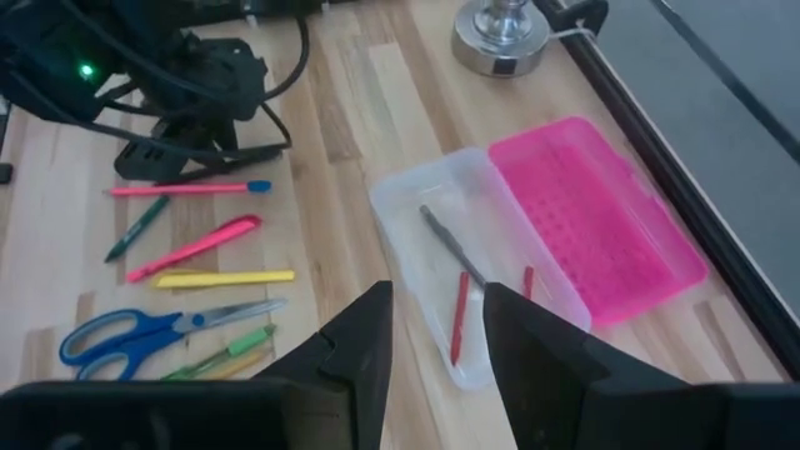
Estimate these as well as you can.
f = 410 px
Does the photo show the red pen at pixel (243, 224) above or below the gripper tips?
Above
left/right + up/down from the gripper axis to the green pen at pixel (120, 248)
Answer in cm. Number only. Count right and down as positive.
-29.6, 10.7
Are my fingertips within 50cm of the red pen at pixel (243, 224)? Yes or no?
Yes
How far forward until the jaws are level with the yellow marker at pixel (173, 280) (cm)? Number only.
25.2
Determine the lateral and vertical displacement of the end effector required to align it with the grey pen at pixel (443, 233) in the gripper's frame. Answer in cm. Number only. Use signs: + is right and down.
3.2, 9.8
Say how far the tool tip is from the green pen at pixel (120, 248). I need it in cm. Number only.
42.2
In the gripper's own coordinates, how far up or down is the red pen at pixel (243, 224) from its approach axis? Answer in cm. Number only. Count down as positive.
8.8
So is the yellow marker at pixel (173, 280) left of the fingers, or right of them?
left
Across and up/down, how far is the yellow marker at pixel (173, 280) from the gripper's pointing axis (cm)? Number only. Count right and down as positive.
-23.1, 12.9
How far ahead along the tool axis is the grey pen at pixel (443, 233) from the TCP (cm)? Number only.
30.0
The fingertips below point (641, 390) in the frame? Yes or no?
No
